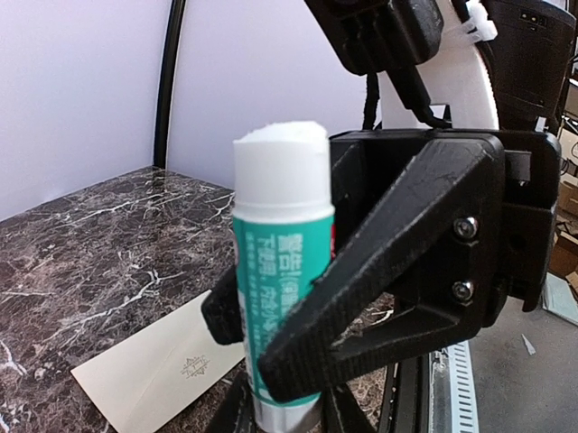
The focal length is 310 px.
A straight line from the surface at column 319, row 315 to the surface at column 247, row 70 would be 0.795 m long.
A straight line from the surface at column 230, row 354 to the surface at column 199, row 402 would be 0.072 m long.
A straight line from the surface at column 438, row 419 to the surface at column 13, row 167 would be 0.812 m long.
In this photo, of the surface at column 13, row 167 and the surface at column 438, row 419, the more distant one is the surface at column 13, row 167.
The distance between the lens and the surface at column 247, row 70 is 0.740 m.
Along the camera's viewing axis, the surface at column 199, row 402 is 0.257 m out.
Measured from the camera, the farther of the surface at column 230, row 354 and the surface at column 342, row 185 is the surface at column 230, row 354.
The range from the camera to the surface at column 319, row 315 is 0.060 m.
